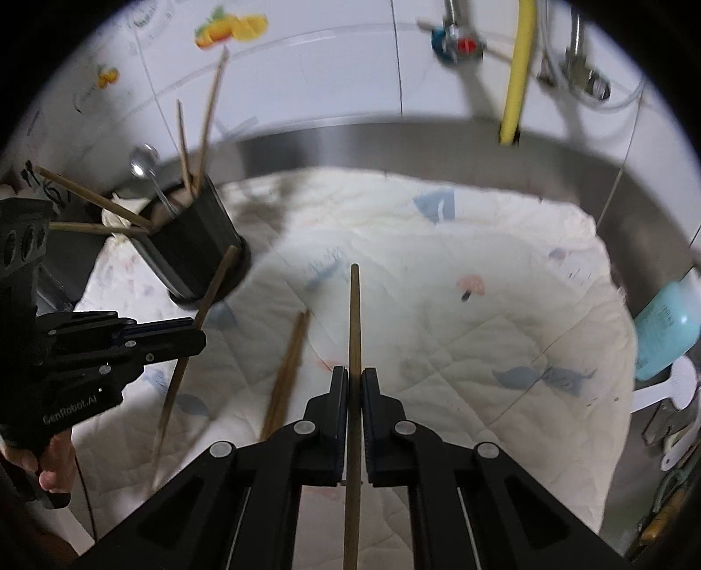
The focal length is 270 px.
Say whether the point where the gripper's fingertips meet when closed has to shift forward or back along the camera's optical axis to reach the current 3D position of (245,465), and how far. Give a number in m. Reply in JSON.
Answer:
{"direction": "back", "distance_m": 0.066}

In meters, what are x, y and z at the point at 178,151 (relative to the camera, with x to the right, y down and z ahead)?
(-0.271, -0.235, 0.307)

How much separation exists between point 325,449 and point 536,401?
176 mm

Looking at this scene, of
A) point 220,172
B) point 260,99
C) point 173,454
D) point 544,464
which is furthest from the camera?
point 220,172

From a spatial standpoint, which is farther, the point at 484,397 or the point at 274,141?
the point at 274,141

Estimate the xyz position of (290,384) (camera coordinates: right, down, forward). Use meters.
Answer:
(-0.049, 0.065, 0.201)

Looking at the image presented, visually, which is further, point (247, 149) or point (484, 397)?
point (247, 149)

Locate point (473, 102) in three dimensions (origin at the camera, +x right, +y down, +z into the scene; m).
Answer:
(0.134, -0.221, 0.215)

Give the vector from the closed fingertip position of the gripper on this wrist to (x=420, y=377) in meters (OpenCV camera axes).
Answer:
(0.050, 0.020, 0.063)

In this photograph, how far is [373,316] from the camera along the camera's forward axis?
22.9 cm

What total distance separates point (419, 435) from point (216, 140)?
405 millimetres

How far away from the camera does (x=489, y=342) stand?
19.7cm

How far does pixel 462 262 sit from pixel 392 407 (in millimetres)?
193

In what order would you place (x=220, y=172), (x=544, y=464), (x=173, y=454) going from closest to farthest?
(x=544, y=464), (x=173, y=454), (x=220, y=172)

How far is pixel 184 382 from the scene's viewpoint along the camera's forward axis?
211 millimetres

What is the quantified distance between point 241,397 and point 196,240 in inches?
5.70

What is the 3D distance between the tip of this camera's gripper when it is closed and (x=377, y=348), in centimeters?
8.4

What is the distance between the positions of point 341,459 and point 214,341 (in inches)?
8.29

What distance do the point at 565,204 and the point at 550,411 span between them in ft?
0.85

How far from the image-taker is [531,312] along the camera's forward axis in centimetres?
20.2

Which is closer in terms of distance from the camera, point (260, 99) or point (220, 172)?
point (260, 99)

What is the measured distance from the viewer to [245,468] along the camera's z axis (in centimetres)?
6.2

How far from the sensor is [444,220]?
0.891 feet

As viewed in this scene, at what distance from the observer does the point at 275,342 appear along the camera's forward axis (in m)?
0.23

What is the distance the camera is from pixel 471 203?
0.854 ft

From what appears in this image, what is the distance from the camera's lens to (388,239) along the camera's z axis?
0.28m

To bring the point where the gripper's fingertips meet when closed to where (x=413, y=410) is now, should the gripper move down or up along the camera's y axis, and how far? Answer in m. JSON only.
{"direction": "down", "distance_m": 0.041}
